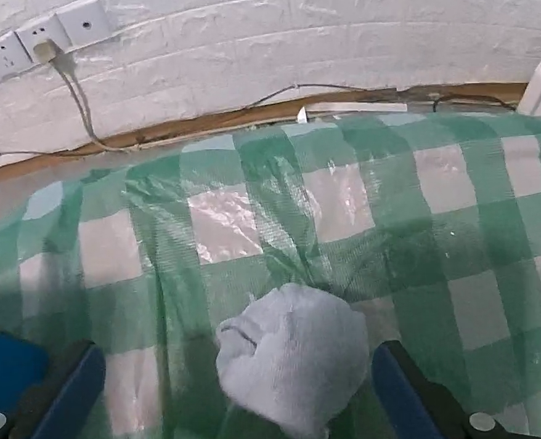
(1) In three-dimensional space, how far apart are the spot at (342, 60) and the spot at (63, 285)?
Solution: About 62.6 cm
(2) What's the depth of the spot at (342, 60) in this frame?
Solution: About 64.3 cm
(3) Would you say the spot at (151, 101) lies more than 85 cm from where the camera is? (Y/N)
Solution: N
